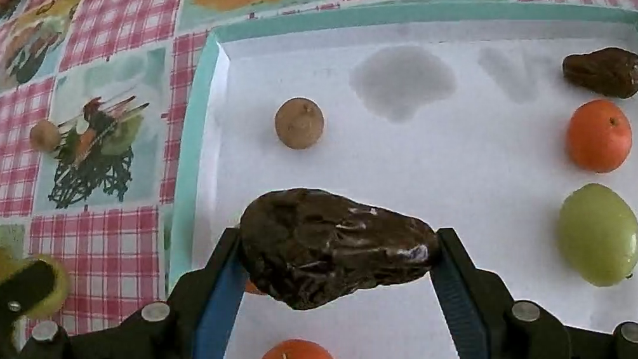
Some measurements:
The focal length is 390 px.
Operator: To touch the dark wrinkled date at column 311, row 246, would the camera have to travel farther than the brown fruit at column 297, row 120 is from it?
A) yes B) no
Robot: B)
Operator: Would nudging the green fruit at column 597, row 226 rightward in the camera's view give it more room from the brown fruit at column 297, row 120?
A) yes B) no
Robot: A)
Operator: Does reaching the orange fruit at column 600, row 137 with the camera take a longer move than reaching the dark wrinkled date?
A) no B) yes
Robot: B)
Operator: If this photo were rotated 90 degrees clockwise, would the green fruit at column 597, row 226 end up nearer the bottom or top?
A) bottom B) top
Robot: A)
